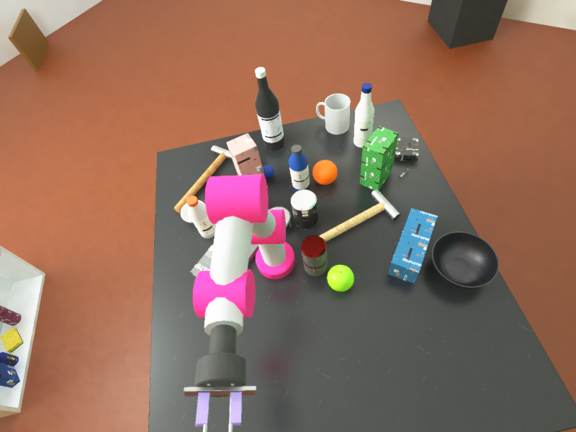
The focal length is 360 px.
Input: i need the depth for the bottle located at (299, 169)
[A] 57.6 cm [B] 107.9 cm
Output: [B]
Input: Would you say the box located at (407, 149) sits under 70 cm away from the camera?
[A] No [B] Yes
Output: [A]
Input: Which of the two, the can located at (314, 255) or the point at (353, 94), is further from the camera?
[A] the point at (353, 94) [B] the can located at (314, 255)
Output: [A]
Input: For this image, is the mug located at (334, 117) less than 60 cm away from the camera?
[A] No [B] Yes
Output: [A]
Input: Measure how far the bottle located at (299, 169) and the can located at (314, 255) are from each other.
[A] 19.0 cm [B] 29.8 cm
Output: [B]
